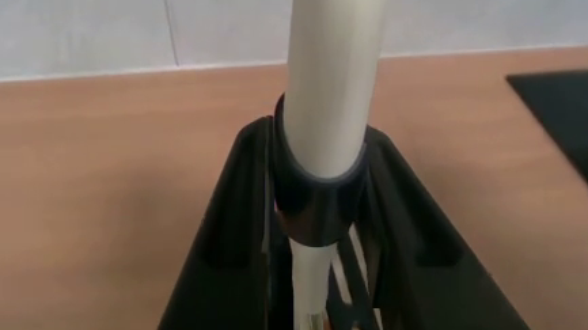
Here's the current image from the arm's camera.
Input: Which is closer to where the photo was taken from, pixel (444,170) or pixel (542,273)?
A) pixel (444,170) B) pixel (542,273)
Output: B) pixel (542,273)
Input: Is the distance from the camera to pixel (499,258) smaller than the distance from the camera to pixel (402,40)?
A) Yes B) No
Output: A) Yes
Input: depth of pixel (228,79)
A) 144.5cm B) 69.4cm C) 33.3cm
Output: B) 69.4cm
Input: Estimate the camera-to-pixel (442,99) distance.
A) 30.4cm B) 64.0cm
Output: B) 64.0cm
